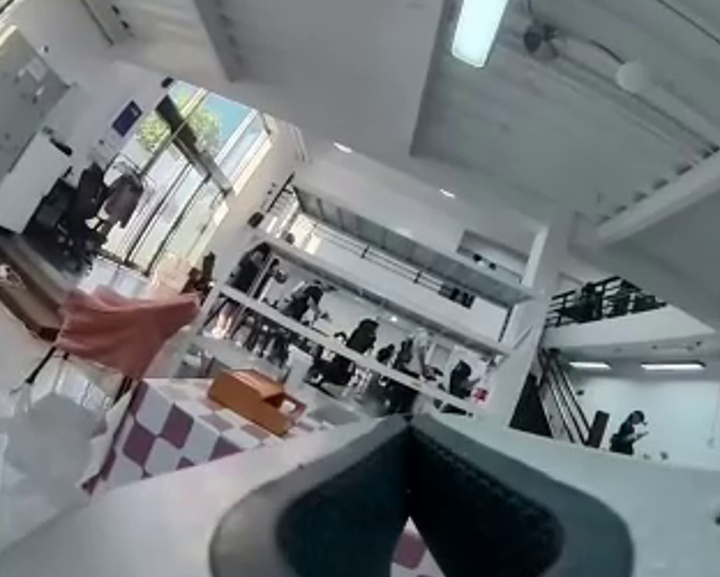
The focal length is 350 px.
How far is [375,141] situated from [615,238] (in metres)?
2.31

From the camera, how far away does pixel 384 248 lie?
2.81m

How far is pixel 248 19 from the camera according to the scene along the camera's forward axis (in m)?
2.37

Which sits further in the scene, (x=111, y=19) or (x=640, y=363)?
(x=640, y=363)

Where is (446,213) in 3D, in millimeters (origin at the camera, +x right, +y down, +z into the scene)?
(1855, -1607, 7216)

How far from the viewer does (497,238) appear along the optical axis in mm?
6960

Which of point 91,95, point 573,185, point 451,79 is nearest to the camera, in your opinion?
point 451,79

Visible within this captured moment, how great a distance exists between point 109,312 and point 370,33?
7.858 ft

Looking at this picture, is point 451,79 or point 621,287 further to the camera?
point 621,287

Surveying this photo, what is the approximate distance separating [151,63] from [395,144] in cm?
301.3

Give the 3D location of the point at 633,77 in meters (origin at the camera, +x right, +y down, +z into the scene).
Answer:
(1.244, -0.949, 1.134)

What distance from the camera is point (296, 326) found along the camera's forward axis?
7.259ft

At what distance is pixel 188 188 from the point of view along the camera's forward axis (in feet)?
21.36

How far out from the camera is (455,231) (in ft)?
23.37

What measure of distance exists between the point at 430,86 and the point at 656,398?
5.88 meters

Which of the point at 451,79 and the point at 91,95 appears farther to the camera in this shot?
the point at 91,95

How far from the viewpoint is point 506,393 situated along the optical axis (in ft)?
7.89

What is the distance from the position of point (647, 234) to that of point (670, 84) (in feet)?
5.40

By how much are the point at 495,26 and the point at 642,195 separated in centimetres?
186.0

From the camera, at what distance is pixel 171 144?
5471 mm

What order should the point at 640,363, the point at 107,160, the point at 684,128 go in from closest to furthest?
the point at 684,128
the point at 107,160
the point at 640,363

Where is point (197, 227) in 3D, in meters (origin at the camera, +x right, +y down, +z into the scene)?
(-3.610, -1.287, 7.371)

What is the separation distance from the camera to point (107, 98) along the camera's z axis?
364.4 centimetres
